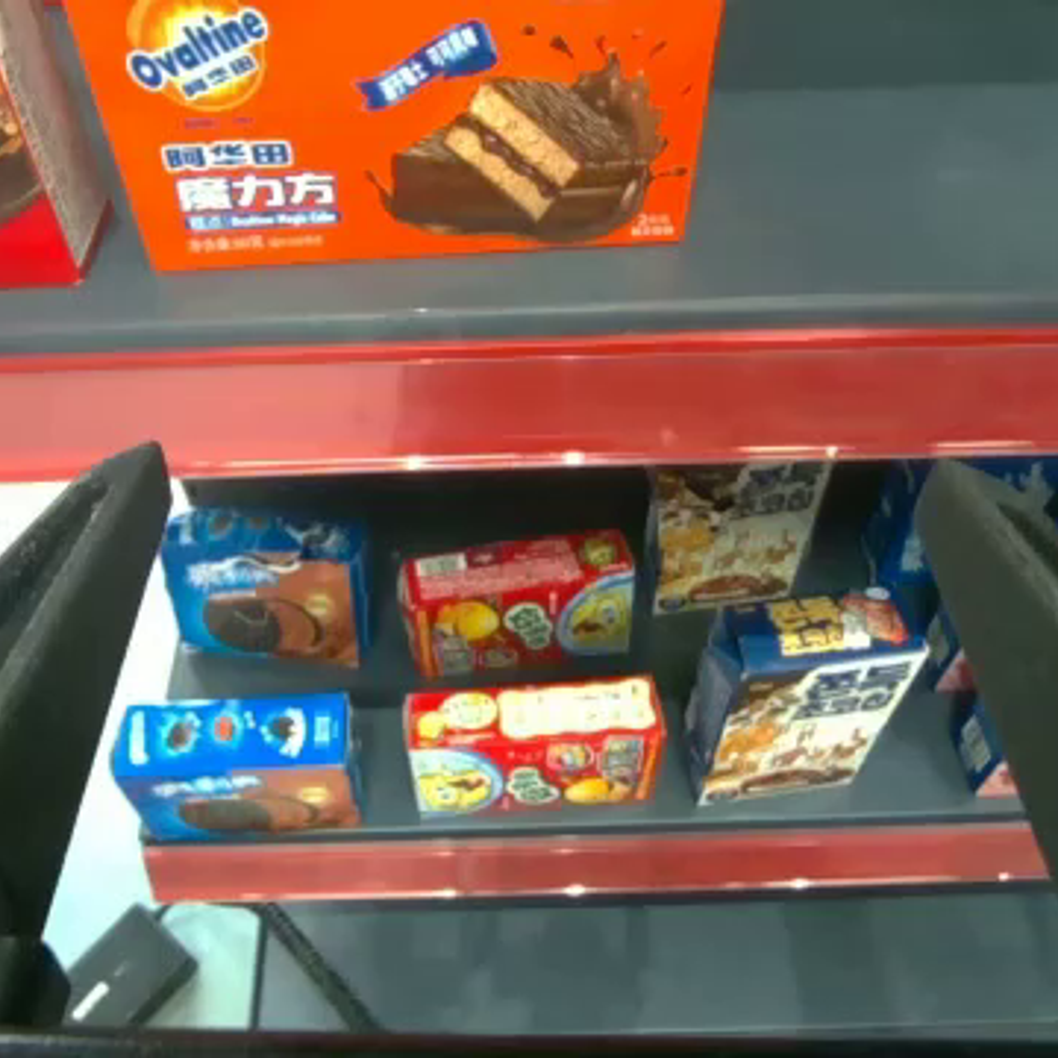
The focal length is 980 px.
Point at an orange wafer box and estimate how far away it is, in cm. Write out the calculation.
Location: (409, 133)
Endpoints: (110, 135), (700, 135)
Size in the image = 700 - 110 = 590 px
Physical size ≈ 16.3 cm
Depth = focal length * physical size / size in the image = 980 * 16.3 / 590 = 27.1 cm
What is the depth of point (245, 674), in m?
0.65
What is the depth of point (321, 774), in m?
0.54
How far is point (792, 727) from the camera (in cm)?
55.3
